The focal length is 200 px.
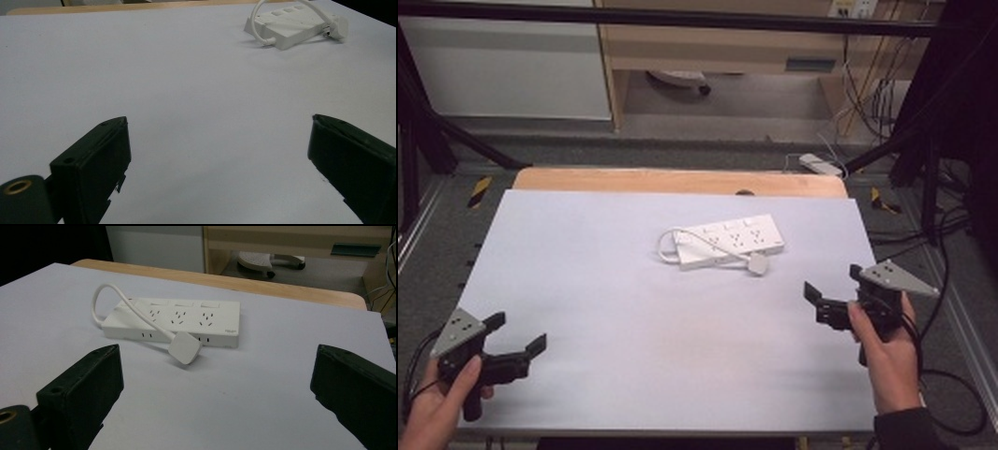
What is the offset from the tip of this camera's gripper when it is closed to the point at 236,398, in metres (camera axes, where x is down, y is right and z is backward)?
(0.062, 0.035, -0.118)

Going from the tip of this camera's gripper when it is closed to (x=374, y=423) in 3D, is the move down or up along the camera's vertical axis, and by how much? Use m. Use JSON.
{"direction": "down", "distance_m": 0.021}

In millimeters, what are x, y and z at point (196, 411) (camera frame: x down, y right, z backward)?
(81, -1, -222)

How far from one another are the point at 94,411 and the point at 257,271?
195.8 cm

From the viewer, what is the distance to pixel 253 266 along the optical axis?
174.8 cm

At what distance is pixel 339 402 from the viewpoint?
0.254ft

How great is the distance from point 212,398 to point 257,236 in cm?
135.1

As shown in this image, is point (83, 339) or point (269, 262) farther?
point (269, 262)

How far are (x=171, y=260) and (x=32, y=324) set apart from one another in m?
1.392

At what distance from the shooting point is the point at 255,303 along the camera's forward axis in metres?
0.376

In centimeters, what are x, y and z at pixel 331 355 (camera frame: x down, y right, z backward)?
(0.7, 5.3, -8.0)

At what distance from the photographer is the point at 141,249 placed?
166.9 centimetres

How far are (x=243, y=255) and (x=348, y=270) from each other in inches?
36.32

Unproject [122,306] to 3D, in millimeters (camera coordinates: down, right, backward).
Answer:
(-53, -128, -348)

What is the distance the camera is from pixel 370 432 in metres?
0.067

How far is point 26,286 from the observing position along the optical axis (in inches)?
19.89

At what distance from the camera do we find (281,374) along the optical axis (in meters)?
0.251

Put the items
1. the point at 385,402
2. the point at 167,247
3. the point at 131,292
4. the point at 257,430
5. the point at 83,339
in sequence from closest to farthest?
the point at 385,402 < the point at 257,430 < the point at 83,339 < the point at 131,292 < the point at 167,247

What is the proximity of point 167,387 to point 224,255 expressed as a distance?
1801 millimetres

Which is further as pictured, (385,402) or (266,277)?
(266,277)

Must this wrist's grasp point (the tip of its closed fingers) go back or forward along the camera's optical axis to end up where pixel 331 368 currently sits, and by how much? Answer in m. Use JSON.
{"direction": "back", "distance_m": 0.032}

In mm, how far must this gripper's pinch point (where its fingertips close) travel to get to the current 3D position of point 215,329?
178

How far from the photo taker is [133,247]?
1683 millimetres

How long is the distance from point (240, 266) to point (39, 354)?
187.9 cm

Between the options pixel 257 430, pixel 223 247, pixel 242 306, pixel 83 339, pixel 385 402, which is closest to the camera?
pixel 385 402

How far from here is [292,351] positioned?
27.8 cm

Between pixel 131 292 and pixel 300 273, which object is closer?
pixel 131 292
